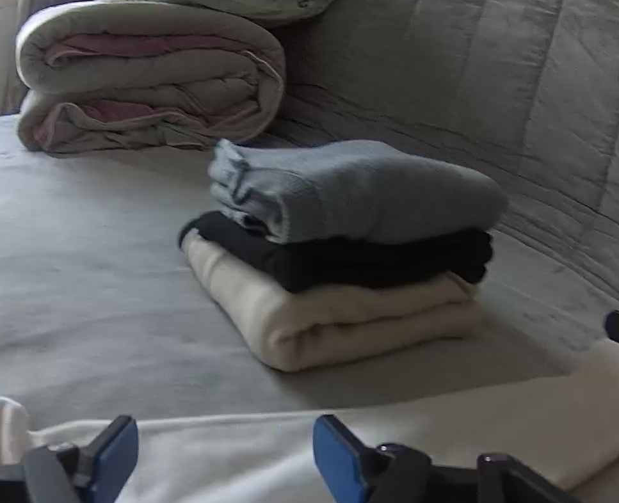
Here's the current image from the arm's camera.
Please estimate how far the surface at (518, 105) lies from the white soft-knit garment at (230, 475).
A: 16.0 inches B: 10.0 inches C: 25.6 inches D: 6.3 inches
C
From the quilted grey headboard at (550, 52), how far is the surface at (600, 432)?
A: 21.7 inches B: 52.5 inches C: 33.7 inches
A
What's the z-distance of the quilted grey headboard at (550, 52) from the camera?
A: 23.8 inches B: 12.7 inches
A
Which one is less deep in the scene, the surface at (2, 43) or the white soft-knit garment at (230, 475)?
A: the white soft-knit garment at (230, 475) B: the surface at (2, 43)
A
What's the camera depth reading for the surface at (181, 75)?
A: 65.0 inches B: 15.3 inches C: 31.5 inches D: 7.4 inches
C
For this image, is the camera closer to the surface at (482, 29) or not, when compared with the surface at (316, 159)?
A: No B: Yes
A
